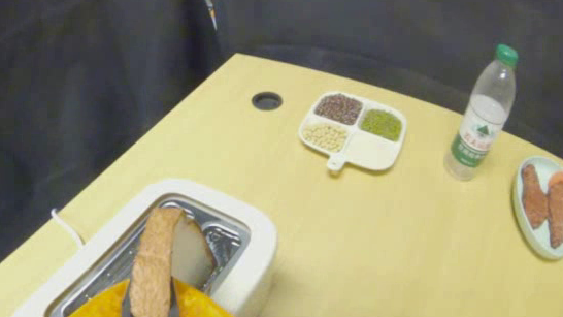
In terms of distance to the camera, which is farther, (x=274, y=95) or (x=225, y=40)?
(x=225, y=40)

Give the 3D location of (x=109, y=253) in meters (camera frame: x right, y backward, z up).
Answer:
(-0.118, -0.210, -0.080)

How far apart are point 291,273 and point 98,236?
0.759 feet

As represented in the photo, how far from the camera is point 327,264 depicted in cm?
37.8

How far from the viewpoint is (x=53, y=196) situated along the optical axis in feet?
2.087

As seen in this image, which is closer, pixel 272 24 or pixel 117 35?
pixel 117 35

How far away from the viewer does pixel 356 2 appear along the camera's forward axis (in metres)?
0.622

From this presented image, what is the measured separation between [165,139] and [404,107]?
0.437 m

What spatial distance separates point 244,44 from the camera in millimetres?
800

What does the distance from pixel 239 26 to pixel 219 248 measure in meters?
0.699

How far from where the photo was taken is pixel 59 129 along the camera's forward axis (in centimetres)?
59.2

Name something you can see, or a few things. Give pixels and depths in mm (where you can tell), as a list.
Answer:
- green cap (505, 55)
- white toaster (244, 277): 194 mm
- pale wooden table (394, 256): 385 mm

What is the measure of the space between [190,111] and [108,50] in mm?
252

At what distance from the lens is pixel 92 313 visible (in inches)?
3.70

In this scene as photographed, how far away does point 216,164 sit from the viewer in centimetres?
50.2

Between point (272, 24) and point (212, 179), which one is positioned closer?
point (212, 179)

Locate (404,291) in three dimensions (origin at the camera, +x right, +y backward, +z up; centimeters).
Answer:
(15.9, -35.1, -16.9)

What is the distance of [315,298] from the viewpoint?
13.74 inches
